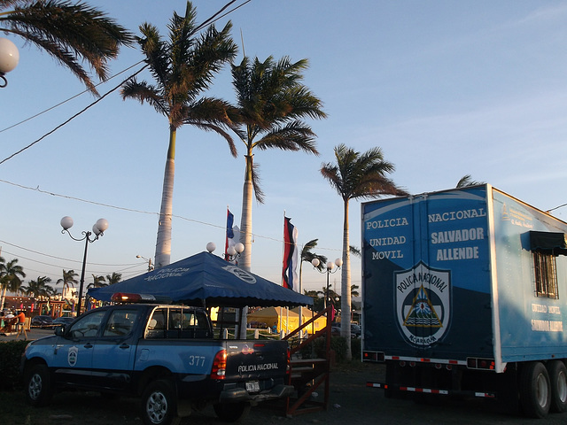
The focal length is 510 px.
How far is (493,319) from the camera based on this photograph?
8.23m

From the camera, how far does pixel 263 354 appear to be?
764 centimetres

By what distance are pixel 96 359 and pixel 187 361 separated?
1968 millimetres

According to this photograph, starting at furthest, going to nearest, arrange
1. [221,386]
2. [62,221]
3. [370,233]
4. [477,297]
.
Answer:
[62,221]
[370,233]
[477,297]
[221,386]

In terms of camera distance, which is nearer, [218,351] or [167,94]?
[218,351]

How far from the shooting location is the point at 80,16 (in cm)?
1105

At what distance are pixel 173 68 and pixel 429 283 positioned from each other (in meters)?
10.8

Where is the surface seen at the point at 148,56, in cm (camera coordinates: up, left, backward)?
(485, 419, -1586)

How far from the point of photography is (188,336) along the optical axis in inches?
340

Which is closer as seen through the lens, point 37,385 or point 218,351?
point 218,351

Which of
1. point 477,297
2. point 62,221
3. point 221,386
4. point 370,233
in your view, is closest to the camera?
point 221,386

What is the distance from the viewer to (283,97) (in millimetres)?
17812

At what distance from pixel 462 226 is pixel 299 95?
10.7 m

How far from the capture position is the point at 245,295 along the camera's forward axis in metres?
10.3

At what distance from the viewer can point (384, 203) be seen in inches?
397

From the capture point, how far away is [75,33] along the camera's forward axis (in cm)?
1111

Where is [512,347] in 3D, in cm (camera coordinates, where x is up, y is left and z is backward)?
(-226, -384, -856)

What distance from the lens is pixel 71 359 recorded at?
8.45 meters

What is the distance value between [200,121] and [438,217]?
10123mm

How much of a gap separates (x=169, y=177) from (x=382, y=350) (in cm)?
917

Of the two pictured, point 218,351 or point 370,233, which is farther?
point 370,233

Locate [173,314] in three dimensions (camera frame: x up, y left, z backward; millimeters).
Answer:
(-1683, 1814, -8406)

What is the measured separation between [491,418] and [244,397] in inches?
197
